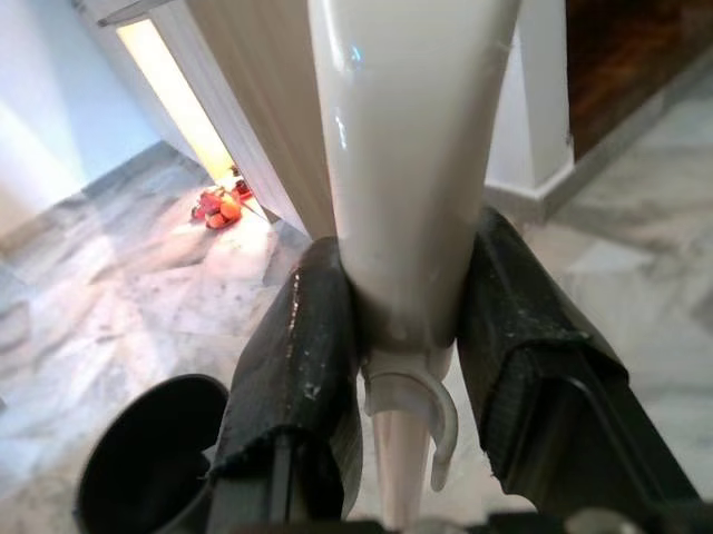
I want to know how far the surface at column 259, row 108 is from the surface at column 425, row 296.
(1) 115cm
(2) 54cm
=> 1
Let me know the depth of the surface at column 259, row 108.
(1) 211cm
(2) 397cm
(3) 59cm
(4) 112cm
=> 4
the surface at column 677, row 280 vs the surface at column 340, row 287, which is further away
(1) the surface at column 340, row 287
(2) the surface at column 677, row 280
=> 2
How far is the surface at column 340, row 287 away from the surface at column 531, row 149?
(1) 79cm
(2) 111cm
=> 2
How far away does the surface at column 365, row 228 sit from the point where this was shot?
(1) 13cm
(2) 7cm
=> 2
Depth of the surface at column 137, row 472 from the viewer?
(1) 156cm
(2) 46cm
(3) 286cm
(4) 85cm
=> 4
